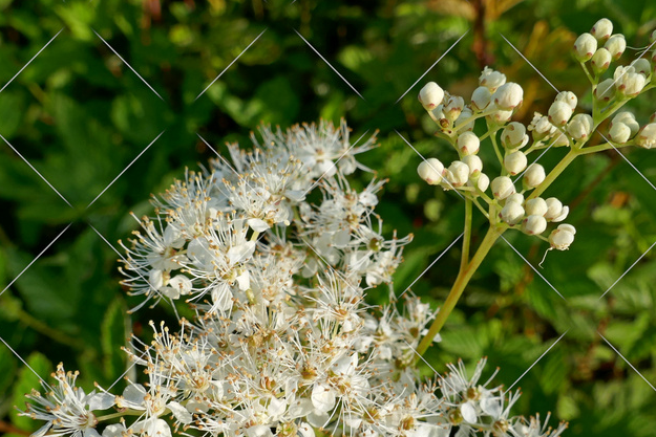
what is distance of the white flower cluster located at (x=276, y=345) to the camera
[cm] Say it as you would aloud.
Eight centimetres
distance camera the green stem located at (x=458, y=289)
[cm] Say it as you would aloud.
Eight centimetres
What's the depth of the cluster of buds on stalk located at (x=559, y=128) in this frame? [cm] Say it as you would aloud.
Eight centimetres
